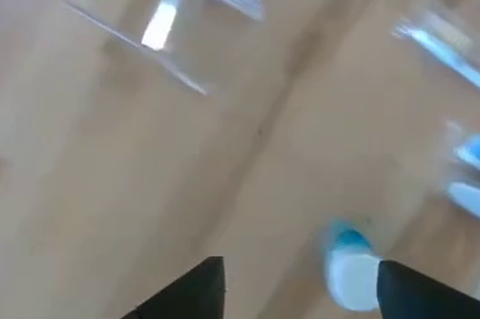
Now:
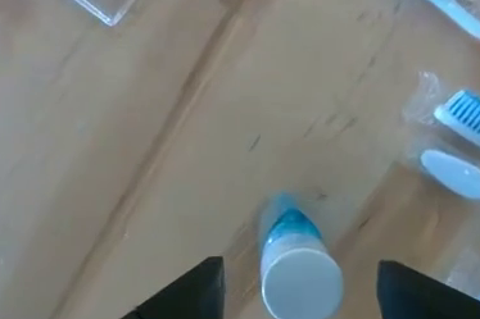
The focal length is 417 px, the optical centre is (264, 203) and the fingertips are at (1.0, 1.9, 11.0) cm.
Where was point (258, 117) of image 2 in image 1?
[316, 160]
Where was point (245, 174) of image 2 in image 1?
[307, 203]
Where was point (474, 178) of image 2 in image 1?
out of view
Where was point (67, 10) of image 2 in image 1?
[167, 82]
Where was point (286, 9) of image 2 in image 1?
[337, 75]
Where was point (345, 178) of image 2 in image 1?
[388, 206]
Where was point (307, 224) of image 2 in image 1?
[361, 240]
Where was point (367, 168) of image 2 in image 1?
[406, 198]
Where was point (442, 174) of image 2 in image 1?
[467, 202]
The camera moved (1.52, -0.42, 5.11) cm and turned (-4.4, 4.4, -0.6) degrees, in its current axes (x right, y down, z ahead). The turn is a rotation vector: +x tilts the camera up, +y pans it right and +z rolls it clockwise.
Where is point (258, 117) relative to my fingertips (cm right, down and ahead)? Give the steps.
In image 1: (316, 160)
Lens distortion: small
Corrected for the turn = (316, 160) rotated by (4.4, -4.4, 0.6) degrees = (285, 128)
Parallax in x = 285 - 258 = 27 px
Pixels from centre = 285 - 264 = 21 px
Depth = (focal length * move right - pixels from centre * move ahead) / parallax = (417 * 1.52 - 21 * 5.11) / 27 = (633.84 - 107.31) / 27 = 526.53 / 27 = 19.5 cm
Right of the camera = (x - centre x) * depth / focal length = (258 - 264) * 19.5 / 417 = -0.3 cm
Down from the camera = (y - centre y) * depth / focal length = (117 - 203) * 19.5 / 417 = -4.0 cm
From the fingertips = (right, down, depth) - fingertips = (-0.3, -4.0, 19.5) - (1.0, 1.9, 11.0) = (-1.3, -5.9, 8.5) cm
Between the fingers? no
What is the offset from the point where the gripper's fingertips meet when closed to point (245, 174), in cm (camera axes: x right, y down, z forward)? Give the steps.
In image 1: (307, 203)
Lens distortion: small
Corrected for the turn = (307, 203) rotated by (4.4, -4.4, 0.6) degrees = (275, 171)
Parallax in x = 275 - 245 = 30 px
Pixels from centre = 275 - 264 = 11 px
Depth = (focal length * move right - pixels from centre * move ahead) / parallax = (417 * 1.52 - 11 * 5.11) / 30 = (633.84 - 56.21) / 30 = 577.63 / 30 = 19.3 cm
Right of the camera = (x - centre x) * depth / focal length = (245 - 264) * 19.3 / 417 = -0.9 cm
Down from the camera = (y - centre y) * depth / focal length = (174 - 203) * 19.3 / 417 = -1.3 cm
From the fingertips = (right, down, depth) - fingertips = (-0.9, -1.3, 19.3) - (1.0, 1.9, 11.0) = (-1.9, -3.2, 8.3) cm
Between the fingers? no
